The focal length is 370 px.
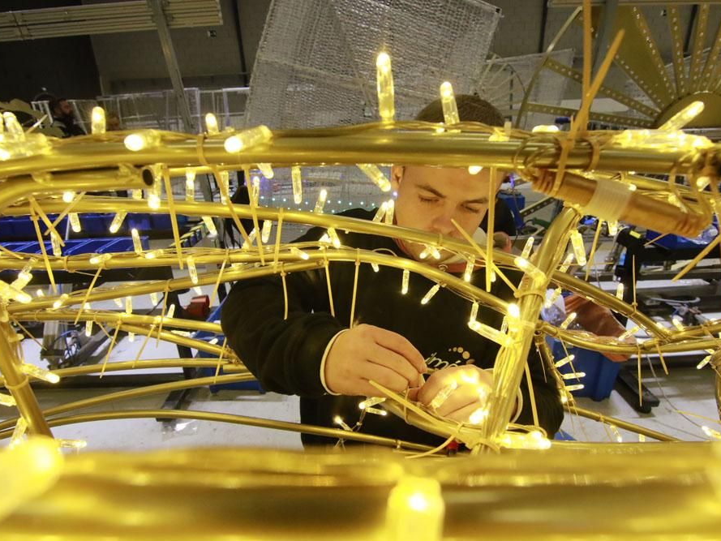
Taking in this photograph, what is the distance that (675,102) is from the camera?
1.38 meters

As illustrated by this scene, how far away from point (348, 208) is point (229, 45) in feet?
10.7

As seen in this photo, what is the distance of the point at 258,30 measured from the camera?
372cm

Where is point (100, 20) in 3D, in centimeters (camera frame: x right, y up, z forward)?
(-81, 78, 115)

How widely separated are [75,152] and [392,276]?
0.52m

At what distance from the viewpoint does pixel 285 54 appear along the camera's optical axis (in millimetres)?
1222

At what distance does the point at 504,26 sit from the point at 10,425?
14.7ft

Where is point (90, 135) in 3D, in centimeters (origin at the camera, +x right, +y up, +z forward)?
(-16, 8, 22)

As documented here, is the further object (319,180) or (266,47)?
(319,180)

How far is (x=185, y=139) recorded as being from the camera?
214 millimetres

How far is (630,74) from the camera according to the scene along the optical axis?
1389mm

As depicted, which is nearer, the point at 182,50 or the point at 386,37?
the point at 386,37

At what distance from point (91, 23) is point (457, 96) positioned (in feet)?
4.18

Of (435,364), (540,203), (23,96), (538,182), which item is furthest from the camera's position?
(23,96)

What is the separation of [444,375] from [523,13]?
14.4ft

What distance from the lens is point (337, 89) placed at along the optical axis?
130 cm

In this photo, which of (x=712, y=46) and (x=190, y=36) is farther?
(x=190, y=36)

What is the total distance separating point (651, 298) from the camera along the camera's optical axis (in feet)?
6.51

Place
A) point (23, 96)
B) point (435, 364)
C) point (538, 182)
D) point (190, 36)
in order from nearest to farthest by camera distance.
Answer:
point (538, 182) < point (435, 364) < point (23, 96) < point (190, 36)

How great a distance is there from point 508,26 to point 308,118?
3370 mm

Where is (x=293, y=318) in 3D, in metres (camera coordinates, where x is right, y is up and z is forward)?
(-0.09, -0.06, 0.48)

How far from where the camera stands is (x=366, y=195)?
62.0 inches

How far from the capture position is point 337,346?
0.40 meters
